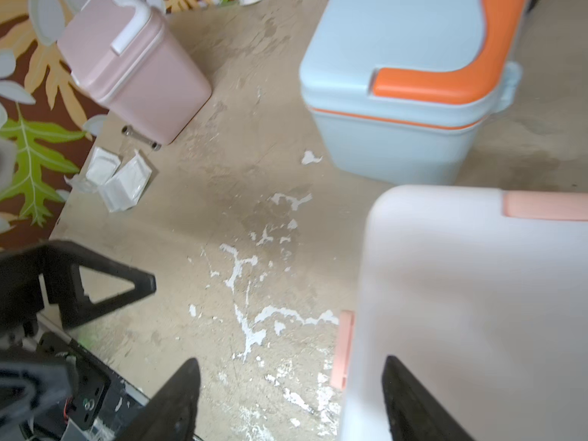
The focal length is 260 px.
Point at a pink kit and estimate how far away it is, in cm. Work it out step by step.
Pixel: (133, 67)
Opposite edges: (102, 104), (167, 26)
Apparent size = √((167 − 102)² + (104 − 26)²) = 102 px
Actual size ≈ 15.1 cm
Depth = focal length × actual size ÷ apparent size = 260 × 15.1 ÷ 102 = 38.5 cm
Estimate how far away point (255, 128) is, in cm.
43.7
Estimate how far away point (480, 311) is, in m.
0.133
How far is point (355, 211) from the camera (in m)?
0.332
